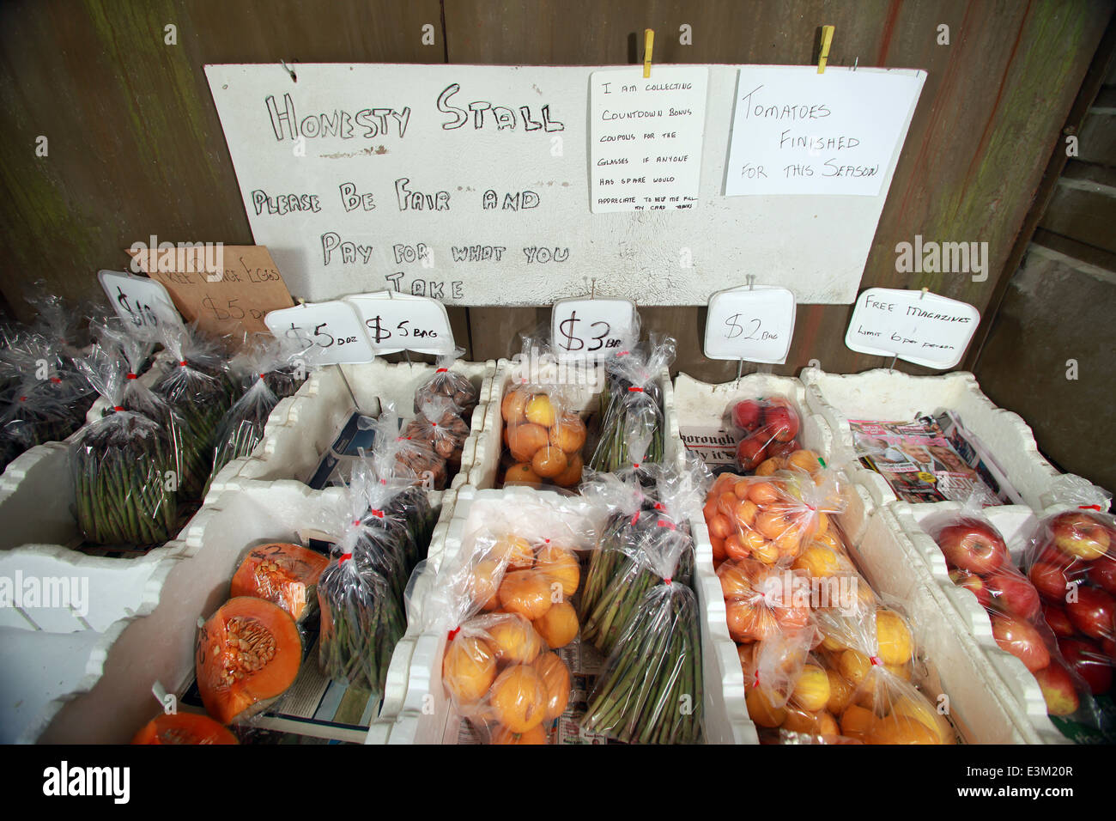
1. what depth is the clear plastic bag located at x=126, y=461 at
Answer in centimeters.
75.3 centimetres.
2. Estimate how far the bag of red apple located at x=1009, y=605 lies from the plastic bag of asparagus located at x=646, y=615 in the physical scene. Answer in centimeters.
38.4 centimetres.
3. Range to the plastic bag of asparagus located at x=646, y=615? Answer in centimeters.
63.1 centimetres.
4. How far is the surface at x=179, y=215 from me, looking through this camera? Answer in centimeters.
82.1 centimetres.
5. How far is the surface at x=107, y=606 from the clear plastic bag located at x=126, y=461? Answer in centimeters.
18.0 centimetres.
